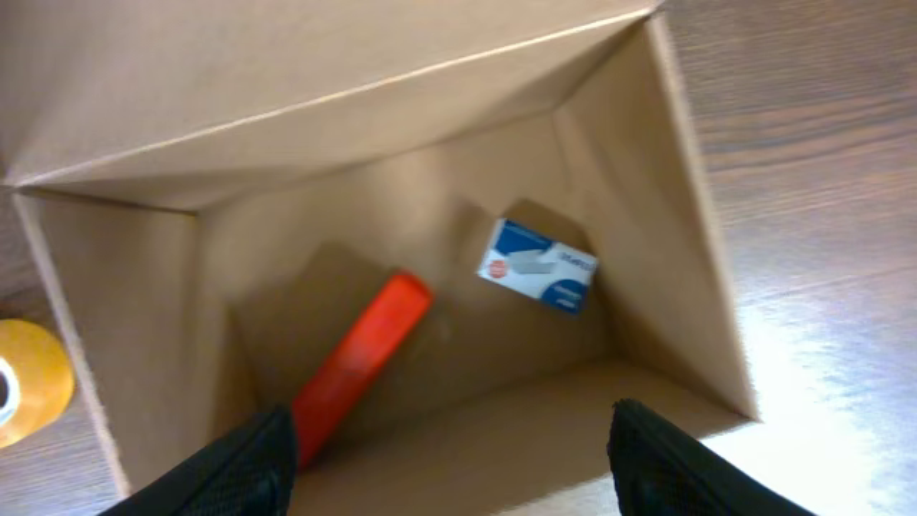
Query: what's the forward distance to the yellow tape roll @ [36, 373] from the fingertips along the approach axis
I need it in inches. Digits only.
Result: 3.6
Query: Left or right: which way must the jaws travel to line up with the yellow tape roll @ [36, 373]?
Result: left
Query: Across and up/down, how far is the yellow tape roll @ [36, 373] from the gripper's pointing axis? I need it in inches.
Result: 7.5 to the left, 2.6 down
